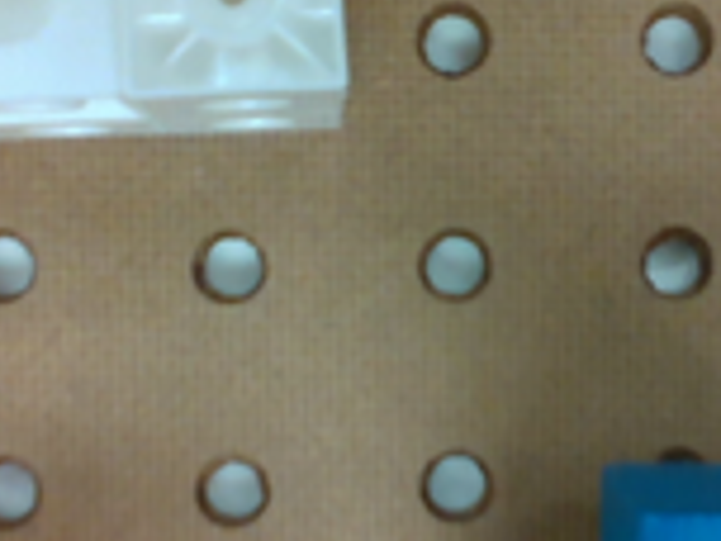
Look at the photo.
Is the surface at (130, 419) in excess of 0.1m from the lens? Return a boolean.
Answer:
True
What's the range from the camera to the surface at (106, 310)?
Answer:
0.164m.
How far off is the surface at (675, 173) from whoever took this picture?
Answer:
0.164m.
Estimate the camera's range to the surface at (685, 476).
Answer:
0.149m.
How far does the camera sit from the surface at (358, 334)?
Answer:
0.164m.
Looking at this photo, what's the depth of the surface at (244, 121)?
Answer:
0.153m.
